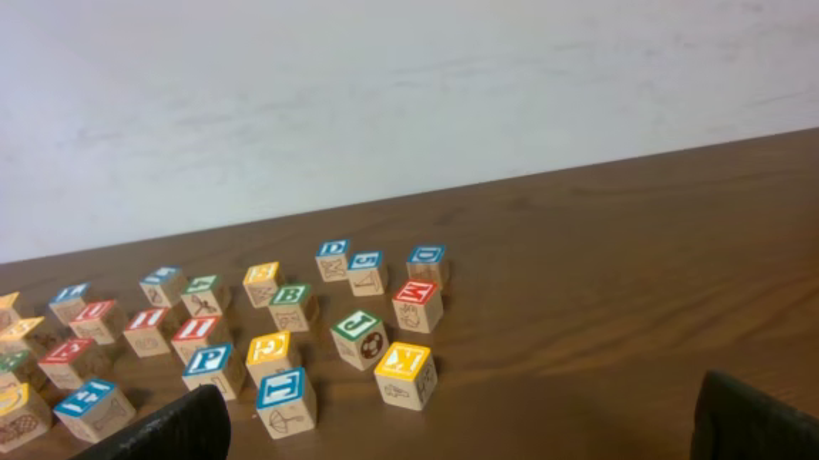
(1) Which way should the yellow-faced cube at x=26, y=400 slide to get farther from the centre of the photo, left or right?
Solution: Left
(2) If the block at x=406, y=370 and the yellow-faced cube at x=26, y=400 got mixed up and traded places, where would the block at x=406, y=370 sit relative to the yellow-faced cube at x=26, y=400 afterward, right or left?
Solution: Left
